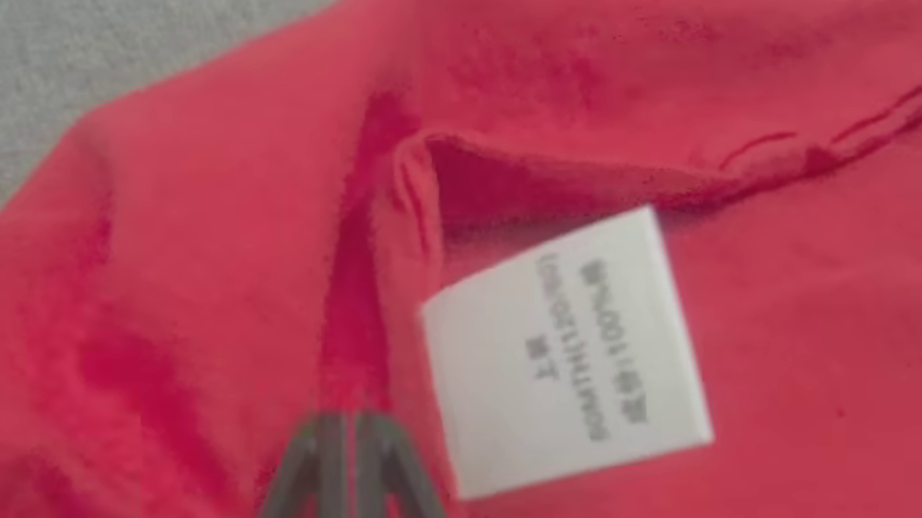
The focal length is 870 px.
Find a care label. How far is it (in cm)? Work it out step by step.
Pixel: (564, 371)
Edge pixels: (535, 249), (587, 470)
Apparent span = sqrt((587 - 535)^2 + (470 - 249)^2) = 227 px
True span: about 2.4 cm
Depth = focal length * true span / apparent span = 870 * 2.4 / 227 = 9.2 cm
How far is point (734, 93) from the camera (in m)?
0.164
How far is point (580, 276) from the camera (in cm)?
8.9
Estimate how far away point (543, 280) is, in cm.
9.2
